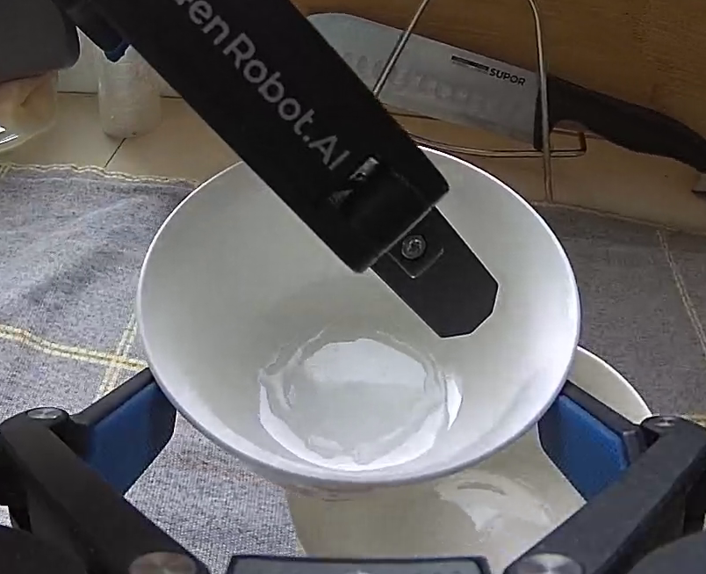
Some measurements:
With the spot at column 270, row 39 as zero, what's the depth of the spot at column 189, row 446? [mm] 190 mm
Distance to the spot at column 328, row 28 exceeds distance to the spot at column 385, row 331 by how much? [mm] 203 mm
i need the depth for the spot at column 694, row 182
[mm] 466 mm
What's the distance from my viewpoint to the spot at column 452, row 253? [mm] 122 mm
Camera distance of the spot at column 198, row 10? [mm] 75 mm
